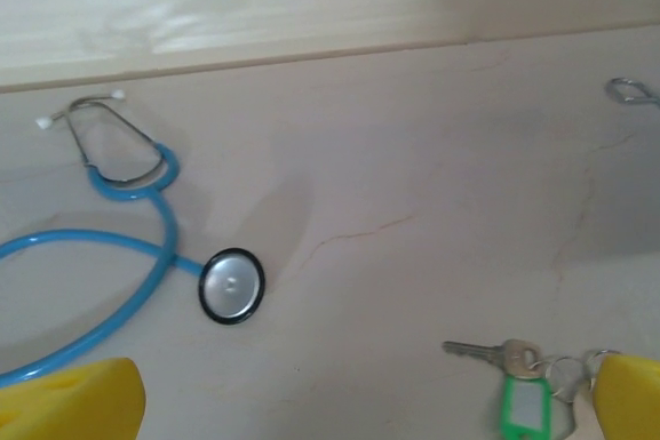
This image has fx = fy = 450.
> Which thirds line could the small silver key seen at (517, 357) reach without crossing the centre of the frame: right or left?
right
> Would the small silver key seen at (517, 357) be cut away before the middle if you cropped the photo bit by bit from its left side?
no
